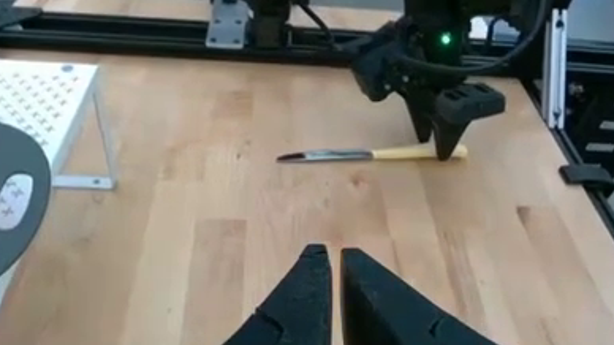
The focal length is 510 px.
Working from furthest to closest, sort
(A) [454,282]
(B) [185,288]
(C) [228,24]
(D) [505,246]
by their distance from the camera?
(C) [228,24]
(D) [505,246]
(A) [454,282]
(B) [185,288]

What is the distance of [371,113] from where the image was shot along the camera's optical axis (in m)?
0.643

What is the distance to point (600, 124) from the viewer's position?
78.0 cm

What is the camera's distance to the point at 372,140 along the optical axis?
1.981 feet

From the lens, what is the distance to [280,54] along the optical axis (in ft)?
2.282

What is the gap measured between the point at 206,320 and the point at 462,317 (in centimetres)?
21.6

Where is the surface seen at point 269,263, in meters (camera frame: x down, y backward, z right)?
(0.082, -0.461, -0.034)

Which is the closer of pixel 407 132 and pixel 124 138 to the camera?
pixel 124 138

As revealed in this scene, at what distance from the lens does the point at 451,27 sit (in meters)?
0.496

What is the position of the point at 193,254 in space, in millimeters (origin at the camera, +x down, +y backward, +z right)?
(74, -460, -103)

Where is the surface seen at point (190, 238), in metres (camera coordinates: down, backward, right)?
(0.061, -0.473, -0.109)

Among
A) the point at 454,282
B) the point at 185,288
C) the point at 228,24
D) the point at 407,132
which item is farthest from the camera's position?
the point at 228,24

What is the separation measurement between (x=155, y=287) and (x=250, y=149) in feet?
0.649

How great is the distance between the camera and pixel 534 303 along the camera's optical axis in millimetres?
460

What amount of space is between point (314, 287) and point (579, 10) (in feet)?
10.826

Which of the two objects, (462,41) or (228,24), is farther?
(228,24)

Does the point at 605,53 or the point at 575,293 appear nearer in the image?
the point at 575,293

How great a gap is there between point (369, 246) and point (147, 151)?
10.16 inches

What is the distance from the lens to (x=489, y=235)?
51.3 centimetres

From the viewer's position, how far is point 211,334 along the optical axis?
0.405 metres

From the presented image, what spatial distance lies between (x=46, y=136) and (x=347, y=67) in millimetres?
444

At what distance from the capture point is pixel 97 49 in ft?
2.224

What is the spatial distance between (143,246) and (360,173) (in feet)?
0.783
